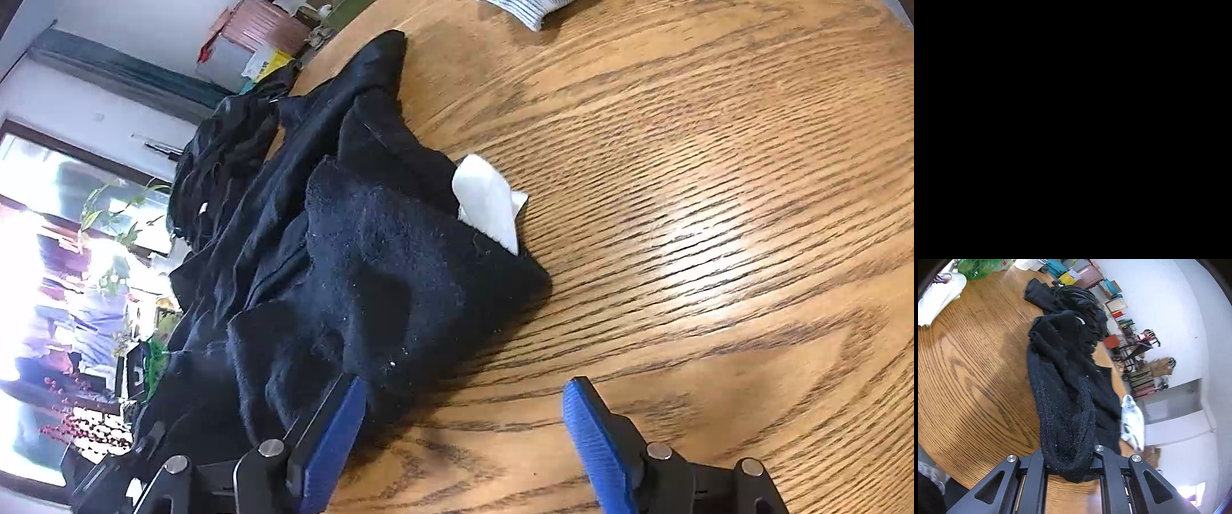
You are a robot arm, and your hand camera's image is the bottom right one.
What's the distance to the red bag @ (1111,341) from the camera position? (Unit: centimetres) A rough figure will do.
The camera is 193 cm from the red bag @ (1111,341).
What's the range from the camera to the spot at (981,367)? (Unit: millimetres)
About 127 mm from the camera.
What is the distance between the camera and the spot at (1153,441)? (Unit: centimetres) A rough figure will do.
It's roughly 299 cm from the lens.
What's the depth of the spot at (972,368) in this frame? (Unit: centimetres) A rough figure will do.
It's 11 cm away.
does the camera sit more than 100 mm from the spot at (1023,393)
Yes.
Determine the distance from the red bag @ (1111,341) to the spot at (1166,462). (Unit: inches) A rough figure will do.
It's about 139 in.
